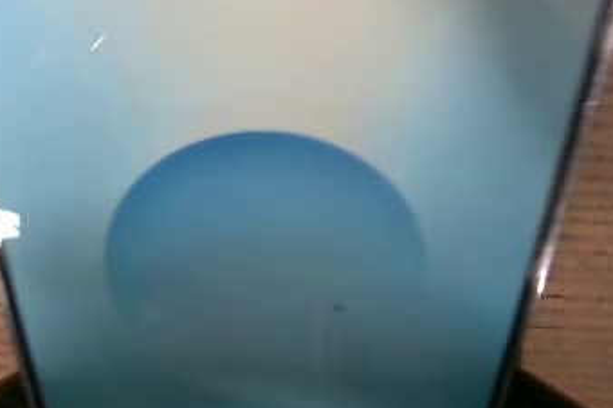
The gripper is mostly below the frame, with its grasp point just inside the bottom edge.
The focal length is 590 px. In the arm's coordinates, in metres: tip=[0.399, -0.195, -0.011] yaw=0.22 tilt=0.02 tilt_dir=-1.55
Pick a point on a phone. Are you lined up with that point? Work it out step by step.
Phone: at (273, 62)
Spot straight below the gripper: (270, 400)
Gap right in the image ≈ 0.000 m
Gap up in the image ≈ 0.057 m
Image right, in the arm's axes = (cos(yaw), sin(yaw)) = (cos(0.22), sin(0.22)) = (0.976, 0.218)
Image up, in the arm's axes = (-sin(yaw), cos(yaw)) = (-0.218, 0.976)
Move = gap right × image right + gap up × image up = 0.000 × (0.976, 0.218) + 0.057 × (-0.218, 0.976) = (-0.012, 0.056) m
Target = tip + move = (0.399, -0.195) + (-0.012, 0.056) = (0.387, -0.139) m
Distance to move = √((-0.012)² + 0.056²) = 0.057 m
Lined up (within 0.02 m)? 0.057 ≥ 0.02, so no
